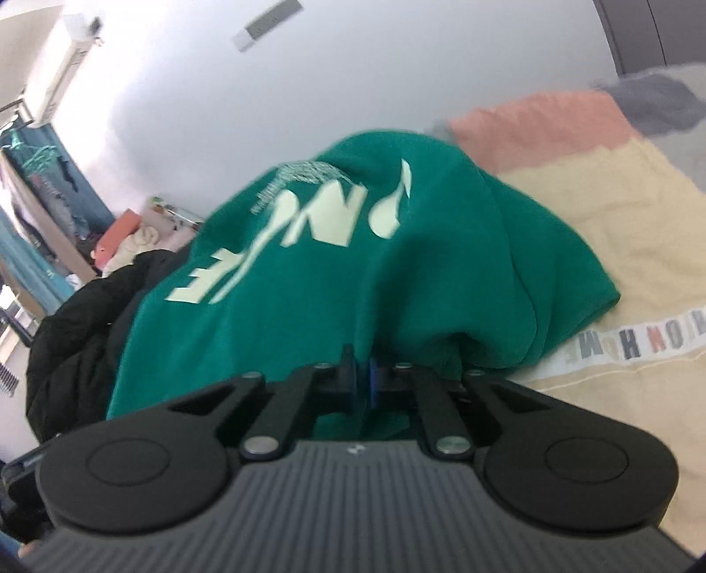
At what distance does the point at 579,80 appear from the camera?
106.7 centimetres

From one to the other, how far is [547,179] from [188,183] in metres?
1.827

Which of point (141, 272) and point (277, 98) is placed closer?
point (141, 272)

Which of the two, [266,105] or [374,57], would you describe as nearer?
[374,57]

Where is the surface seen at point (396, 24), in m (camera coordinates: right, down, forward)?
(0.162, -1.050, 1.071)

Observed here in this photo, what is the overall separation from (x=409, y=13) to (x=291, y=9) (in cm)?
50.5

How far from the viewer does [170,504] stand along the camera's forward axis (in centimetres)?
3.7

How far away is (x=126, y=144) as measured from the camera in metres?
1.490

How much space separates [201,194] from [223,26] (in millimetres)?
940

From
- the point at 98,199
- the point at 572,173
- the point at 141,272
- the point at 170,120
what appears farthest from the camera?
the point at 98,199

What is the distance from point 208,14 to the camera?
104.9 centimetres

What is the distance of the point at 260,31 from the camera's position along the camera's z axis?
112.0 cm

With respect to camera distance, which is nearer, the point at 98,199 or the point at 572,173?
the point at 572,173

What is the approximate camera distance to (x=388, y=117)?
53.11 inches

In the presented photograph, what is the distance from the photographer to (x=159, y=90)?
4.241 feet

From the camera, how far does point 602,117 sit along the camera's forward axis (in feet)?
0.940

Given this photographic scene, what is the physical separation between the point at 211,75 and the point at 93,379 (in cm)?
143.2

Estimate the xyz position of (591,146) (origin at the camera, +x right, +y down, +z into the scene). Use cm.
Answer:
(26.1, -14.4, 27.7)

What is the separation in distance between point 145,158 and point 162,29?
773 millimetres

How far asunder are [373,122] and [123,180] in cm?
158.1

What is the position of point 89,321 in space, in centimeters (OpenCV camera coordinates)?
(-60.6, 10.4, 55.9)

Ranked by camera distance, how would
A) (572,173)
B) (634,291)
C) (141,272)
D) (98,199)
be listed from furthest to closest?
(98,199) > (141,272) > (572,173) > (634,291)

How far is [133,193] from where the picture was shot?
5.568ft
